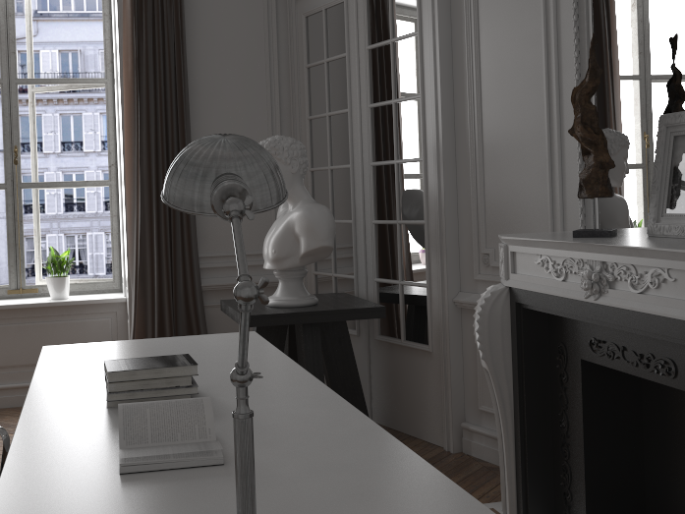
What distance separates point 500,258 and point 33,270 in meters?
6.35

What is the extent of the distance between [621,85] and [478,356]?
159 cm

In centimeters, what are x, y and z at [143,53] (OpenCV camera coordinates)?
(-126, -129, 538)

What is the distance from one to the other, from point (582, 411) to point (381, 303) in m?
1.84

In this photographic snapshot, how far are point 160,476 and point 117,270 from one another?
4.52 metres

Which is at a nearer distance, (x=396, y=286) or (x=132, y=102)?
(x=396, y=286)

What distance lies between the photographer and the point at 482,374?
441 centimetres

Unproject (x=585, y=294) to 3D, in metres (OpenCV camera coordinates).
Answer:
(0.81, 0.12, 3.00)

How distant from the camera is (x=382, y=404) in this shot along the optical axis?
5073 millimetres

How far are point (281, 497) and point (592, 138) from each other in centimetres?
205

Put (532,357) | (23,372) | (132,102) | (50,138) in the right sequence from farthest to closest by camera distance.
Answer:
(50,138), (23,372), (132,102), (532,357)

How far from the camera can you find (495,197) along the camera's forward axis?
423cm

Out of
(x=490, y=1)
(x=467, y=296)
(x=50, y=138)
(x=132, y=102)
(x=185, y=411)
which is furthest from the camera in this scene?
(x=50, y=138)

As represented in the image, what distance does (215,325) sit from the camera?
5.74 meters

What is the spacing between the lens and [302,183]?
4669mm

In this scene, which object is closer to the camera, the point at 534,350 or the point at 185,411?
the point at 185,411

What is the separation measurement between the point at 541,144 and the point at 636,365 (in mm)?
1303

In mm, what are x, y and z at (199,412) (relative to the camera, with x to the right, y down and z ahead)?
(-344, 371, 2084)

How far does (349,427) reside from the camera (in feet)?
7.24

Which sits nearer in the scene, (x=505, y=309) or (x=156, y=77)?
(x=505, y=309)

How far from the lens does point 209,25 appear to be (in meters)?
5.62

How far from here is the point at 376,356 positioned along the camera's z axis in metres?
5.09

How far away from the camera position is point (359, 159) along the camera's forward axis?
5.08 m
